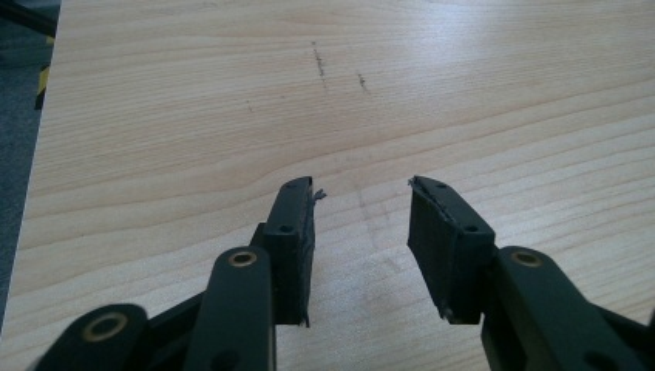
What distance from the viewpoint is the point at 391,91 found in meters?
0.18

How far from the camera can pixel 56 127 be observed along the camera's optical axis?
171 millimetres

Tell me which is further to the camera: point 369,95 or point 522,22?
point 522,22

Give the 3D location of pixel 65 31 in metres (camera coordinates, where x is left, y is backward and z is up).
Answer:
(0.161, -0.205, 0.095)

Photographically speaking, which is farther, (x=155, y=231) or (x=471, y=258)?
(x=155, y=231)

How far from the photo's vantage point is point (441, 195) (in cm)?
9.0

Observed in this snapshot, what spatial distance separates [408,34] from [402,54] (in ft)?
0.06

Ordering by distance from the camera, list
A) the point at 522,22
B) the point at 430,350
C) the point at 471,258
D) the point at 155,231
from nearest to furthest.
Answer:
the point at 471,258
the point at 430,350
the point at 155,231
the point at 522,22

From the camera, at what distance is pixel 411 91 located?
184 mm

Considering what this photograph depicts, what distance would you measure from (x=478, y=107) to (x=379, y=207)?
0.08 meters

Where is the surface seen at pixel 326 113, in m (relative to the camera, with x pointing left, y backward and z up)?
(0.000, -0.177, 0.037)

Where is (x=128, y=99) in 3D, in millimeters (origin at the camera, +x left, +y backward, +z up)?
(107, -180, 46)

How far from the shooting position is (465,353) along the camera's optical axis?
12.3 cm

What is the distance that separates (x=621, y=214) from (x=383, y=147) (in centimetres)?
11.1

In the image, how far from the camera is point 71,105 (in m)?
0.18

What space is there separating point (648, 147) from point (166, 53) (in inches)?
10.48

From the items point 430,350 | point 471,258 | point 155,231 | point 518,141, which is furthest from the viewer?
point 518,141

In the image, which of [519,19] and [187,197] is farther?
[519,19]

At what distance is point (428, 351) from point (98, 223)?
148mm

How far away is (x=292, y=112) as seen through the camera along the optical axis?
0.18 meters

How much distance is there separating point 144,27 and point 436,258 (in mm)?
221

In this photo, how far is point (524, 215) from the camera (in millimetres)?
150

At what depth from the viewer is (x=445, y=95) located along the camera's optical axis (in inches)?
7.23
